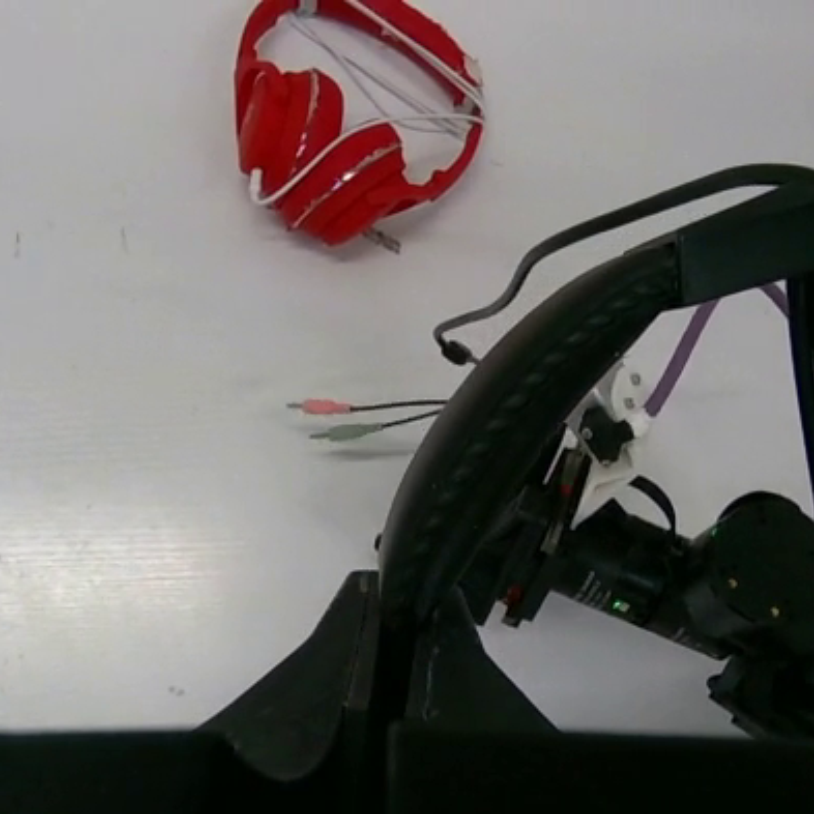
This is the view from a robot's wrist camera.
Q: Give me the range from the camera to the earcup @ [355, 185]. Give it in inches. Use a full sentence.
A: The depth of the earcup @ [355, 185] is 20.0 in.
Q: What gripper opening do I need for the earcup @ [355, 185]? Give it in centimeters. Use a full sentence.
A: From the image, the width of the earcup @ [355, 185] is estimated at 4.8 cm.
